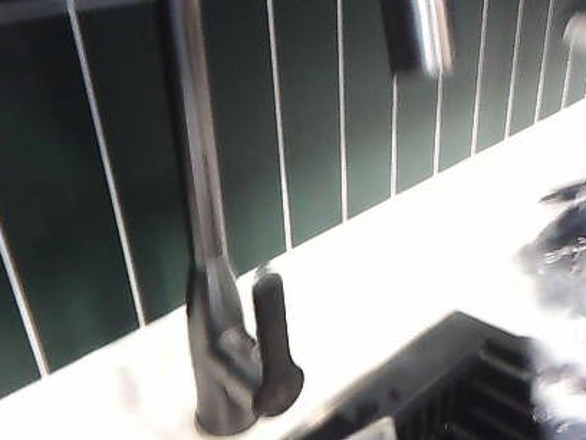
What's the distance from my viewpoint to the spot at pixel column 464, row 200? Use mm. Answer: ~781 mm.
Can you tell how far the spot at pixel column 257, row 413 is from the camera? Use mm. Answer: ~402 mm.
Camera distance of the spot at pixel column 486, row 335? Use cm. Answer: ~55.0 cm.
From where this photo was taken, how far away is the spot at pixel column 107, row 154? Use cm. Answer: ~43.7 cm.
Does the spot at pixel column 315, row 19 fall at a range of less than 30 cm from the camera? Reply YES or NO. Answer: NO.
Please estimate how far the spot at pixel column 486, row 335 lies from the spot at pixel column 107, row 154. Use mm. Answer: ~339 mm.
